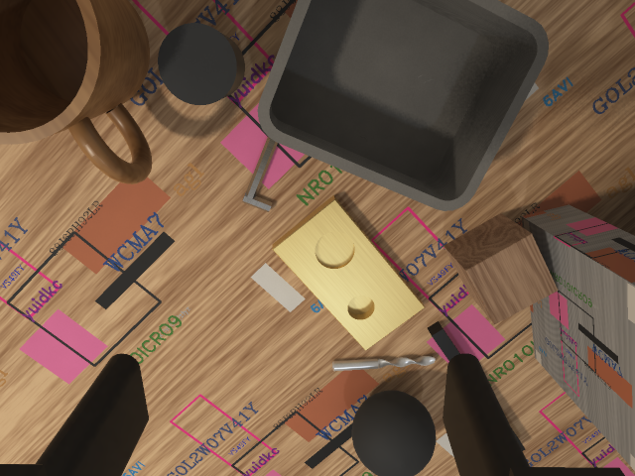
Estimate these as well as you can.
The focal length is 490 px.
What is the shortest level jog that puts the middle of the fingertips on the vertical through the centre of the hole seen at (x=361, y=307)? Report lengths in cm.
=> 8.4
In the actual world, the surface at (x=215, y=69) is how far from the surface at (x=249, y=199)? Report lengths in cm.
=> 8.9
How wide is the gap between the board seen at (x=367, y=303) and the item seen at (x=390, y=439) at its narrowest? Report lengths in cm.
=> 3.2
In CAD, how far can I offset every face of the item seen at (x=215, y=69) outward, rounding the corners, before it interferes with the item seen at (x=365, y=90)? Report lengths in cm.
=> 1.4
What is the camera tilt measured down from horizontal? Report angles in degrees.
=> 71
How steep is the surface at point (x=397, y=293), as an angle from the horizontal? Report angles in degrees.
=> 0
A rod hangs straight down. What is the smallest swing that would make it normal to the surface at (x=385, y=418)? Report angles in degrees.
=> 63
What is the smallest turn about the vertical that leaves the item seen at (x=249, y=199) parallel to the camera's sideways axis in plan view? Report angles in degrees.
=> 67
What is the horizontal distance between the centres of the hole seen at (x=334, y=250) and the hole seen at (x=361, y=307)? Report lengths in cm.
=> 4.4
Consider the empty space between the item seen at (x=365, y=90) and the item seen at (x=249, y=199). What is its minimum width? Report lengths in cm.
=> 0.6
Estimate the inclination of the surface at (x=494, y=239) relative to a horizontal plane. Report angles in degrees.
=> 90
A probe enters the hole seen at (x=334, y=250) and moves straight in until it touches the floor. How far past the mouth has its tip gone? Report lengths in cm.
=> 0.3
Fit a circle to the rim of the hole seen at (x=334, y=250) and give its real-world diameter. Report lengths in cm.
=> 2.5
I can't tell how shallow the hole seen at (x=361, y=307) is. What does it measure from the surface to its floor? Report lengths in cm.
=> 0.8
